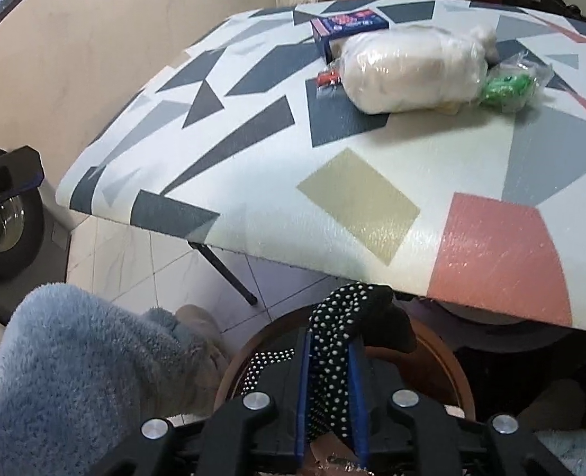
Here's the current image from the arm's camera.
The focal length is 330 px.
(1) I need the actual distance from the spot at pixel 75,254 to the spot at pixel 555,276, not the on-screen one. No need to be exact. Reply in plain English.
Solution: Just about 1519 millimetres.
(2) 70 millimetres — is the spot at pixel 539,281 closer than that to the camera? Answer yes or no.
Solution: no
(3) What depth would a depth sensor at the camera report for the spot at pixel 555,276? No need to be exact. Reply in plain English.
Solution: It's 131 millimetres away.
(4) Work out how far the spot at pixel 75,254 is from the camera's viewpoint. No need to be exact. Reply in plain English.
Solution: 1190 millimetres from the camera.
(5) I need the actual distance from the spot at pixel 194,121 to the spot at pixel 539,281, not the on-screen one. No need to be exact. Reply in plain English.
Solution: Looks like 356 millimetres.
